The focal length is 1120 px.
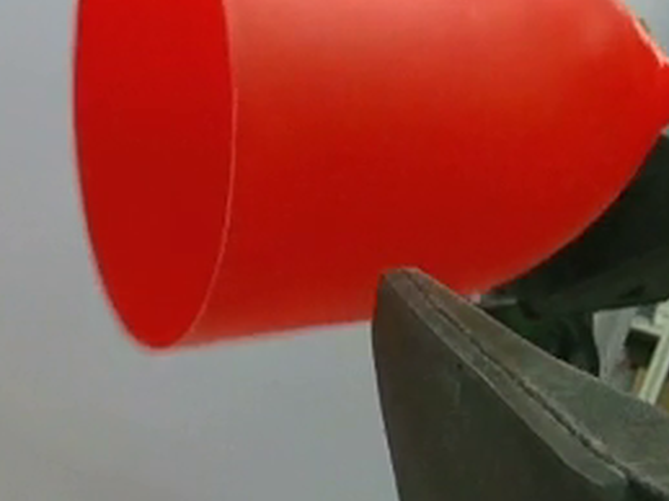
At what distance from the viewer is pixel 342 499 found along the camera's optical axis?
89.3 centimetres

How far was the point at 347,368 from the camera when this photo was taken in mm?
878

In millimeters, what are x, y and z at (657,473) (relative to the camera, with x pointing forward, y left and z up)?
(85, -22, -15)

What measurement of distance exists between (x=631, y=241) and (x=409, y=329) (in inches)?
7.96

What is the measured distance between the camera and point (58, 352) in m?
0.797

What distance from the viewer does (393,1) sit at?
217mm

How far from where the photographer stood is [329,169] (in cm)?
21.2

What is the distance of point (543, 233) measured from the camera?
9.72 inches

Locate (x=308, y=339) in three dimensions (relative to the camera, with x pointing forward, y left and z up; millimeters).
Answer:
(863, 23, -66)

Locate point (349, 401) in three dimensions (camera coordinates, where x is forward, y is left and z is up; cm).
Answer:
(88.3, -0.8, -11.4)

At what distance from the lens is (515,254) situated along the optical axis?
24.6cm

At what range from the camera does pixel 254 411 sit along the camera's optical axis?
0.857 meters

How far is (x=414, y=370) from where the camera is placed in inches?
5.17

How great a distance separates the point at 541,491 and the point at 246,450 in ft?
2.561

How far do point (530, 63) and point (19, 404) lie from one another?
2.104 feet

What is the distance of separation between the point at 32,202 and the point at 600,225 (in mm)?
529

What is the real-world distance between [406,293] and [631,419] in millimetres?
42
